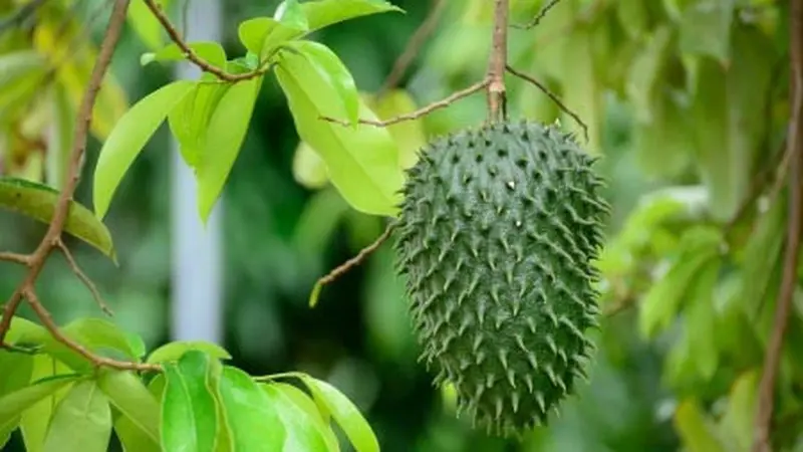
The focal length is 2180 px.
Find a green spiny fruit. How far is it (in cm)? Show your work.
Position in the image: (503, 266)
Opposite edges: (497, 125), (509, 435)
Size in pixels = sqrt((509 - 497)^2 + (435 - 125)^2) = 310 px
Physical size: about 19.7 cm
Distance from the camera = focal length * physical size / size in pixels = 2180 * 19.7 / 310 = 138.5 cm
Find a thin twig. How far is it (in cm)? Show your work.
Position in the image: (417, 111)
Opposite edges: (322, 120), (487, 85)
Size in pixels = sqrt((487 - 322)^2 + (120 - 85)^2) = 169 px
Physical size: about 10.2 cm
Distance from the camera = focal length * physical size / size in pixels = 2180 * 10.2 / 169 = 131.6 cm
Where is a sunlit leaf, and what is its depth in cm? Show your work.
Position in the image: (340, 143)
Opposite edges: (282, 54), (394, 213)
Size in pixels = sqrt((394 - 282)^2 + (213 - 54)^2) = 194 px
Physical size: about 12.7 cm
Distance from the camera = focal length * physical size / size in pixels = 2180 * 12.7 / 194 = 142.7 cm
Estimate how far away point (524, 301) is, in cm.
135.8
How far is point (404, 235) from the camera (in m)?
1.418
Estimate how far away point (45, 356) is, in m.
1.373
